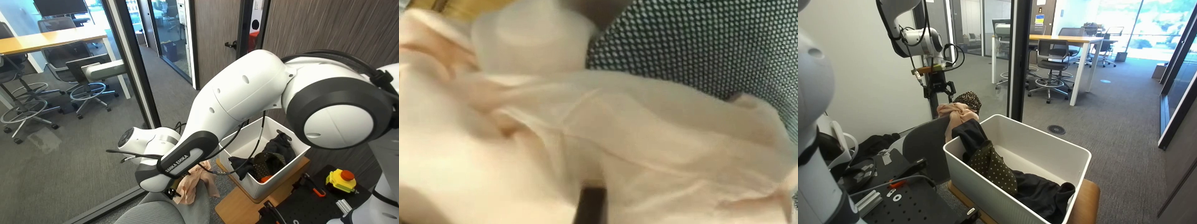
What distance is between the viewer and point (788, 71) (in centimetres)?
24.2

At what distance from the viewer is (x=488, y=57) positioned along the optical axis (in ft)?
0.628

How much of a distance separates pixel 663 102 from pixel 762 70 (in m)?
0.078

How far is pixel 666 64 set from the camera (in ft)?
0.672

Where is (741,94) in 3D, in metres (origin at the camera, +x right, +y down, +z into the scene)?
(0.064, -0.008, 0.230)

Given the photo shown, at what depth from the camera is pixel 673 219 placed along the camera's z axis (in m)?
0.171

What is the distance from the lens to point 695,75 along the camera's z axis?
215 mm

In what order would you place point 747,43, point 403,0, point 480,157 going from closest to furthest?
point 480,157, point 747,43, point 403,0

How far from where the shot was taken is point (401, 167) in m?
0.170

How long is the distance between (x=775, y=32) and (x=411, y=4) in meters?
0.264

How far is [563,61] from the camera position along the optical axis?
19.1cm

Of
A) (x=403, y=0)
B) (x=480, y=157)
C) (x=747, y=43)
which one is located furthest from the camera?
(x=403, y=0)

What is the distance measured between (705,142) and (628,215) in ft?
0.117

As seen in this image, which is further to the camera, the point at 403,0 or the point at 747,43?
the point at 403,0

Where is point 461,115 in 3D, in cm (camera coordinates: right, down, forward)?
(-4.3, 0.1, 17.1)

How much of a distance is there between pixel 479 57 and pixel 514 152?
0.047m

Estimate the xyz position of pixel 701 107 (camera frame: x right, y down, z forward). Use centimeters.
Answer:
(3.6, -0.2, 18.3)

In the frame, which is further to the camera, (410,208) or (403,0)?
(403,0)

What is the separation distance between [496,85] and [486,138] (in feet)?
0.069

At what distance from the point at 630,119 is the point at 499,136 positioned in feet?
0.135

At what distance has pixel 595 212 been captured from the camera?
14.0 cm

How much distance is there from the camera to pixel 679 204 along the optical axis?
170 mm

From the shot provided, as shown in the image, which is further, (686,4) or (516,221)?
(686,4)
